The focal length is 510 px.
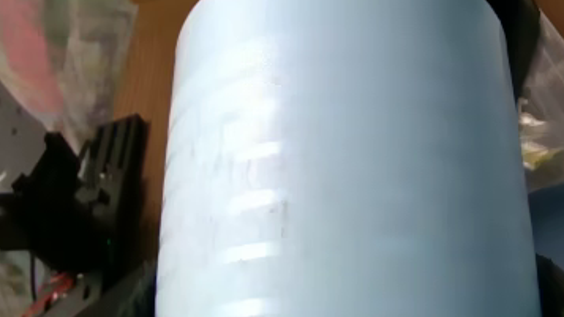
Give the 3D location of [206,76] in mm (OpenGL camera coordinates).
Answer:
(-12, 13, -84)

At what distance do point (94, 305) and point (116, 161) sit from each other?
576 mm

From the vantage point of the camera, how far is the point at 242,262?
2.79 inches

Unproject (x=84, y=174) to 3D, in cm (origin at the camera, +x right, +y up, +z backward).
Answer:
(-22.9, -1.7, -63.1)

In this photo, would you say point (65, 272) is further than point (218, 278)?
Yes

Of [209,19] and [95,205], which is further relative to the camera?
[95,205]

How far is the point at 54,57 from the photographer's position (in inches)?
40.76

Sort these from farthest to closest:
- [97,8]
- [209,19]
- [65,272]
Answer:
[97,8] > [65,272] > [209,19]

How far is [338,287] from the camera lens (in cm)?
6.6

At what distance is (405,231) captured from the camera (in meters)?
0.068

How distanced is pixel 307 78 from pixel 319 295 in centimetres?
3.0

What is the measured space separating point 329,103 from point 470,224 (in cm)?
2.6

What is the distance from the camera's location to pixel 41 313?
50.0cm

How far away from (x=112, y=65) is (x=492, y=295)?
1.080 meters

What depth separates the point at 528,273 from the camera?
0.077 metres

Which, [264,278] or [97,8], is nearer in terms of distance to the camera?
[264,278]

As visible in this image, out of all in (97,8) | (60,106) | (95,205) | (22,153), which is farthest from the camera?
(60,106)

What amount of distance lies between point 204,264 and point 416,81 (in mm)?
40

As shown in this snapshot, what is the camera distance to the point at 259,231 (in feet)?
0.233

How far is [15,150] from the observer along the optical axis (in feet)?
1.419

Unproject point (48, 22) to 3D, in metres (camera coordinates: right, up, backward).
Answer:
(-0.433, 0.255, -0.984)

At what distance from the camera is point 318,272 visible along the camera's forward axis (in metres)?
0.067

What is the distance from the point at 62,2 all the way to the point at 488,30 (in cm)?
100.9
